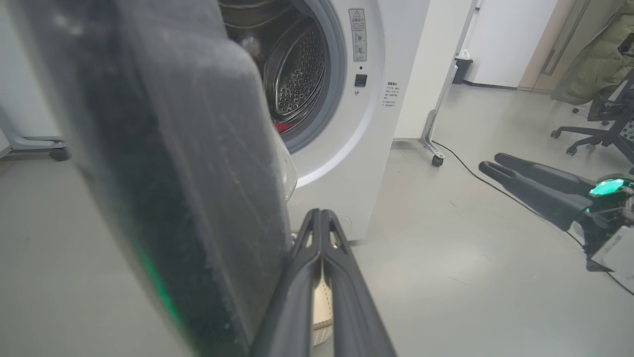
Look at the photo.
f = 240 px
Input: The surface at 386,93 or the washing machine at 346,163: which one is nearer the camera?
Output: The surface at 386,93.
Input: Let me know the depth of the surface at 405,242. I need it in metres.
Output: 0.723m.
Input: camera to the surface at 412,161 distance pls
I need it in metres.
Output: 1.141m.
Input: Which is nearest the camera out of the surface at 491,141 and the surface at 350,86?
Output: The surface at 350,86.
